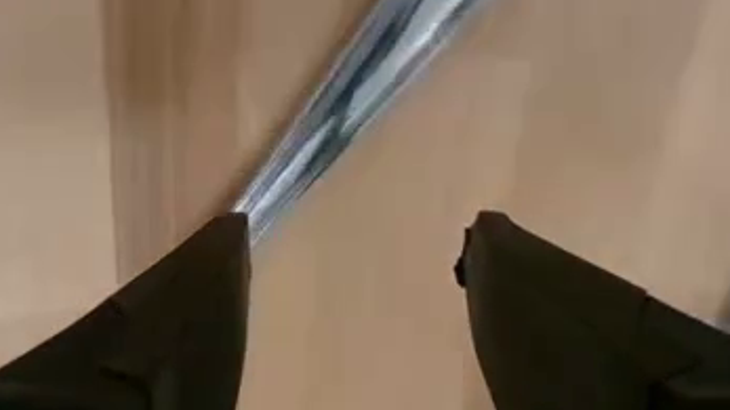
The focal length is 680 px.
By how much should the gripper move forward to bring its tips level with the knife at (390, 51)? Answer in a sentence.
Depth-wise, along the approach, the knife at (390, 51) lies in front of the fingers by 3.9cm.

